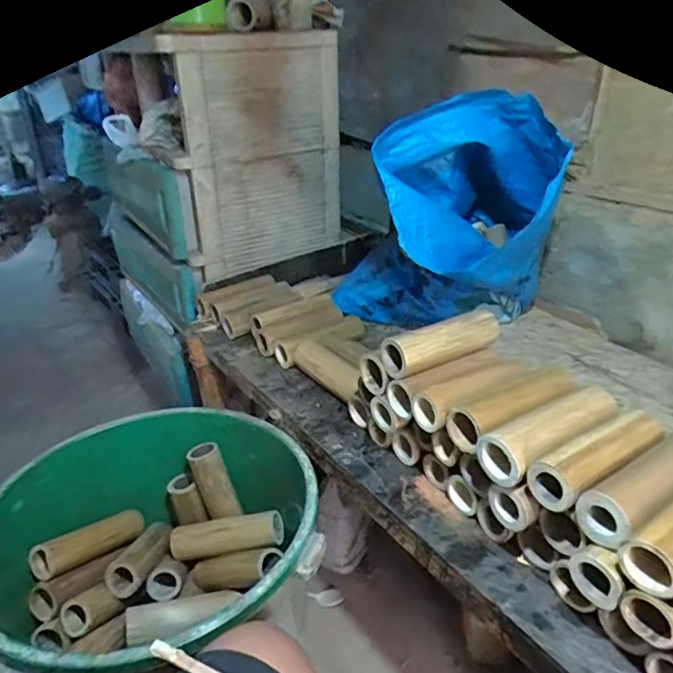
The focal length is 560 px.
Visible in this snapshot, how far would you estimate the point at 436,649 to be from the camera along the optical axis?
43.91 inches

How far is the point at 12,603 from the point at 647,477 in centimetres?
89.4

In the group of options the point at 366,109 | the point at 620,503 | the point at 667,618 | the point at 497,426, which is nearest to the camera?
the point at 667,618

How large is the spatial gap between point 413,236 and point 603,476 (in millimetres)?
503

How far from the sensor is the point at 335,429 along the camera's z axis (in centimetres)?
89.6

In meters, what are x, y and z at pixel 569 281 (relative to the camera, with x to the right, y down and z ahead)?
(0.510, -0.120, 1.221)

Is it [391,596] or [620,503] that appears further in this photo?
[391,596]

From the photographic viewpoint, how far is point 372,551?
129.3 cm

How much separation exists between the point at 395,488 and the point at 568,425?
9.87 inches

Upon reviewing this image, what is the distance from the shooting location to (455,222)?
985 mm

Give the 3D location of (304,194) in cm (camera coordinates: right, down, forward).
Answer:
(-7.5, -33.6, 131.9)

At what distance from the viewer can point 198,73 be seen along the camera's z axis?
108.5 cm

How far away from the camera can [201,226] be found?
4.092ft

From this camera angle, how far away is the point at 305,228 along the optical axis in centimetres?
136.3

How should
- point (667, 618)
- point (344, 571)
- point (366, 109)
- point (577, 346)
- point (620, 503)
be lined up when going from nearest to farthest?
point (667, 618) → point (620, 503) → point (577, 346) → point (344, 571) → point (366, 109)

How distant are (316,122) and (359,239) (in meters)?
0.320

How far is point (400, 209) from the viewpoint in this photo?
0.909 metres

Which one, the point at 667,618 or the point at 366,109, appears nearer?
the point at 667,618

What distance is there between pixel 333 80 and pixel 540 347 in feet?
2.413

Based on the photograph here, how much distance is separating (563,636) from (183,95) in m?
1.069

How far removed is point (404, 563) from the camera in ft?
4.036

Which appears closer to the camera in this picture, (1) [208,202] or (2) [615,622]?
(2) [615,622]

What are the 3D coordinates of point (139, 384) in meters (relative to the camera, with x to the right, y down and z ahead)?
(-0.715, 0.176, 2.025)
